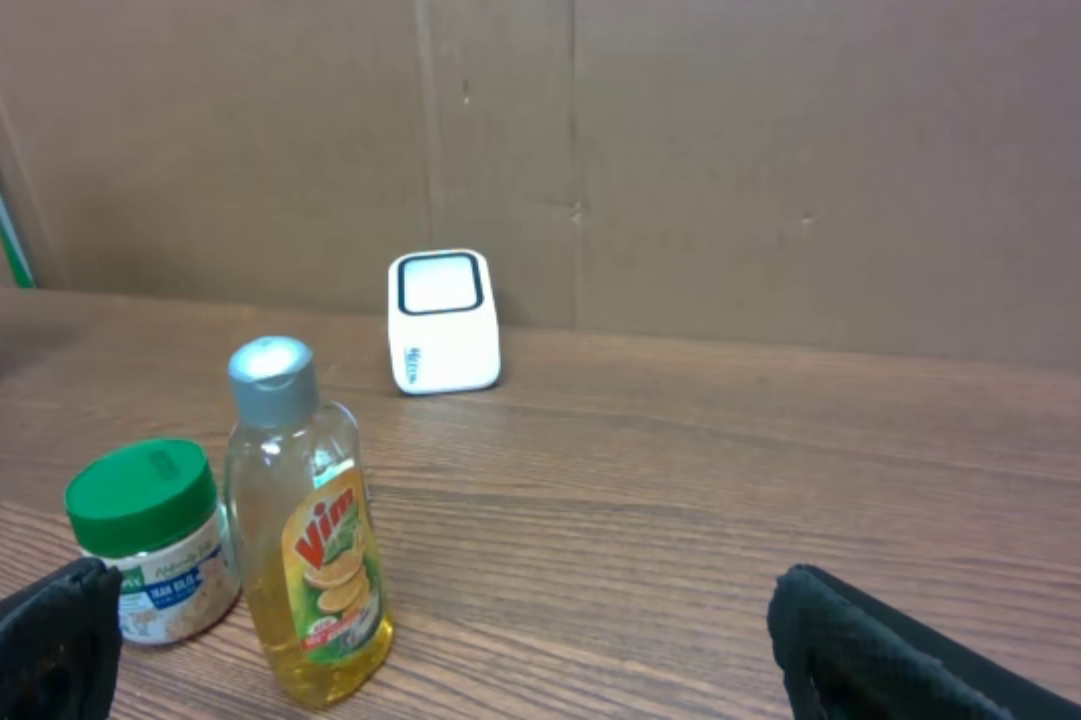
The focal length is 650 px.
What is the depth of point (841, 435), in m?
0.447
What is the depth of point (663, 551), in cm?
35.9
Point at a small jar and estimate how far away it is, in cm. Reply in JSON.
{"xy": [145, 513], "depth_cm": 29.2}
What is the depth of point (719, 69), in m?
0.509
